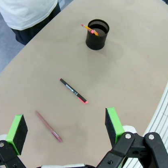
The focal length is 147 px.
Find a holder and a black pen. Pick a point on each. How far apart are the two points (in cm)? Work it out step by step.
Holder: at (96, 43), depth ≈ 55.3 cm
Black pen: at (73, 90), depth ≈ 53.0 cm
Difference in the image plane ≈ 20.1 cm
Depth difference = 55.3 − 53.0 = 2.3 cm
Total distance = √(difference in the image plane² + depth difference²) = √(20.1² + 2.3²) = 20.2 cm
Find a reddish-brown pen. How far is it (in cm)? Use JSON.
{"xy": [48, 126], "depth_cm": 49.0}
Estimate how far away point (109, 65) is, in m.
0.567
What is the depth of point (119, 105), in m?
0.506
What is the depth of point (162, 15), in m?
0.663
